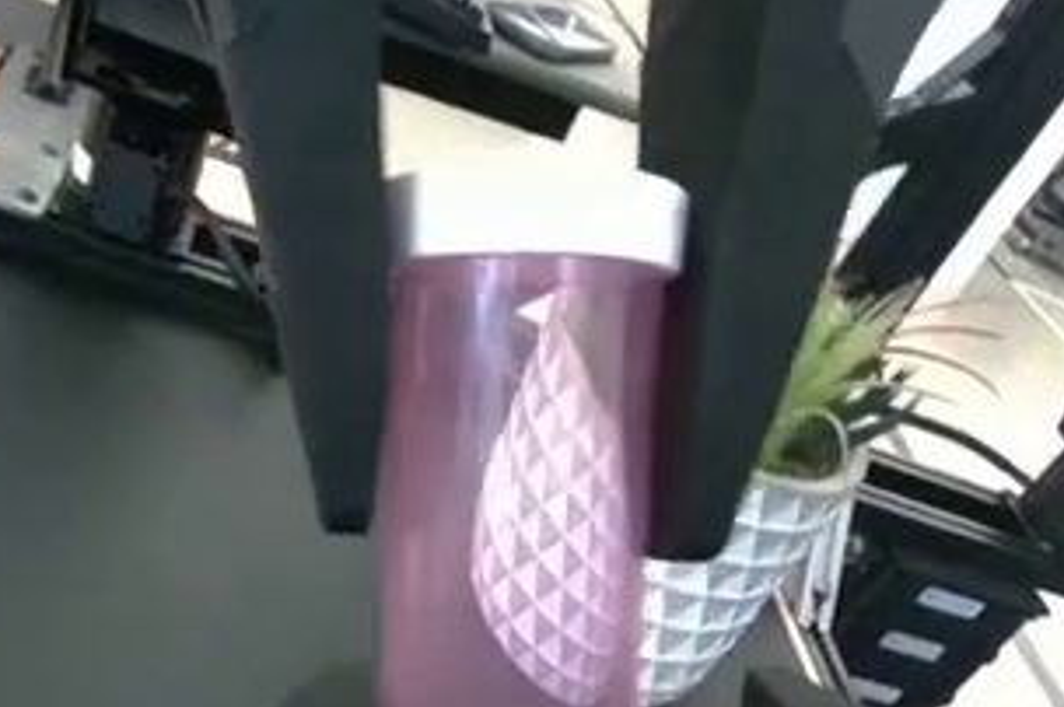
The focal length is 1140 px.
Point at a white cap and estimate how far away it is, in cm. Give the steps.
Position in the image: (512, 204)
Opposite edges: (389, 203), (683, 214)
Size in pixels = √((683 − 389)² + (214 − 203)²) = 294 px
Physical size ≈ 2.2 cm
Distance = focal length × physical size / size in pixels = 1140 × 2.2 / 294 = 8.5 cm
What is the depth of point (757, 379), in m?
0.09
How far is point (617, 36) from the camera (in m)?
1.05
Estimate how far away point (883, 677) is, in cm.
73.7
